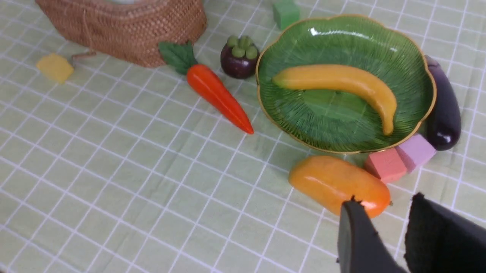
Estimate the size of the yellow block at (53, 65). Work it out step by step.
Real span ~ 4.9 cm
Edge pixels: (43, 57), (67, 77)
Span in pixels = sqrt((67 - 43)**2 + (77 - 57)**2) = 31 px
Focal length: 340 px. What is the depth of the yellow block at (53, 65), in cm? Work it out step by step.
Depth = focal length * real span / span in pixels = 340 * 4.9 / 31 = 53.7 cm
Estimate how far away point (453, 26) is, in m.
0.578
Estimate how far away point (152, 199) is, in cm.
47.6
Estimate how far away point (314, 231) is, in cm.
44.0
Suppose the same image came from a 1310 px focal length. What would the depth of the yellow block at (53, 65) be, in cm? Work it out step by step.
Depth = focal length * real span / span in pixels = 1310 * 4.9 / 31 = 207.1 cm
